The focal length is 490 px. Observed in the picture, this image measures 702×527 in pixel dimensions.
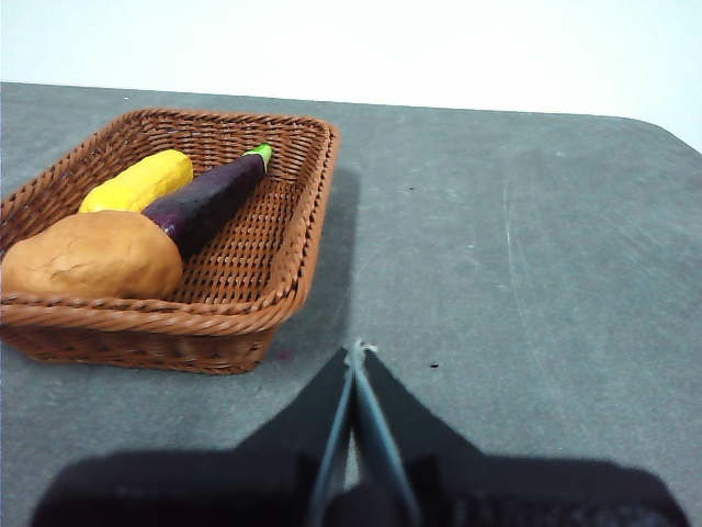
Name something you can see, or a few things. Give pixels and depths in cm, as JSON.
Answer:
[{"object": "basket", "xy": [302, 235], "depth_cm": 28.1}]

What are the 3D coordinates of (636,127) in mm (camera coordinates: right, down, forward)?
(408, -198, 733)

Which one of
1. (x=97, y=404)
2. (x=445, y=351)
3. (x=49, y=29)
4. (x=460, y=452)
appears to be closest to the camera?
(x=460, y=452)

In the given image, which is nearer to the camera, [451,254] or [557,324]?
[557,324]

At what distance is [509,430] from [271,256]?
0.20 metres

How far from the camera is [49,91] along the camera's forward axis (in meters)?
0.68

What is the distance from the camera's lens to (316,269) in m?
0.37

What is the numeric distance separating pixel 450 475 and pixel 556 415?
0.25m

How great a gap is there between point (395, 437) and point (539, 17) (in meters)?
0.70

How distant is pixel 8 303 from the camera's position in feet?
0.74

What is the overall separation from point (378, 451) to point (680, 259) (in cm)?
42.2

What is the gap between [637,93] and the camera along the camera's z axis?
70.0cm

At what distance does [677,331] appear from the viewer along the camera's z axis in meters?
0.34

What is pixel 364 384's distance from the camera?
10.4cm

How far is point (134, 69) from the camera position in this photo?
709 mm

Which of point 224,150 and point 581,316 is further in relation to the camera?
point 224,150

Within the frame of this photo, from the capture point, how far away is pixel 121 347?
0.26 metres

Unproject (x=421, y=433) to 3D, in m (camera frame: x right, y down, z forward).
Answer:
(0.011, 0.029, 0.085)
